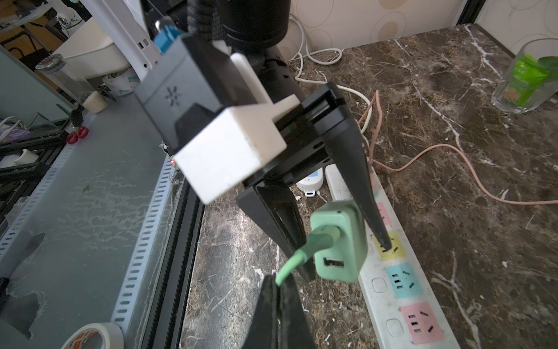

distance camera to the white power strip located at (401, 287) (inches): 10
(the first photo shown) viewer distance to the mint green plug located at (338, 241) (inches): 5
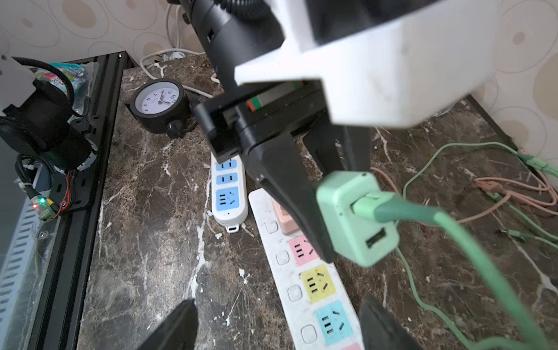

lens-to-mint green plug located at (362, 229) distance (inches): 4
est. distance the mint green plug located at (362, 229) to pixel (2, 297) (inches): 19
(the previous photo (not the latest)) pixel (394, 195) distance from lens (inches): 13
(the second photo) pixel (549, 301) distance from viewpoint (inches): 12
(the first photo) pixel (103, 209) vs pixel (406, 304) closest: pixel (406, 304)
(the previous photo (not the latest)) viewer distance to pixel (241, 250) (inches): 13
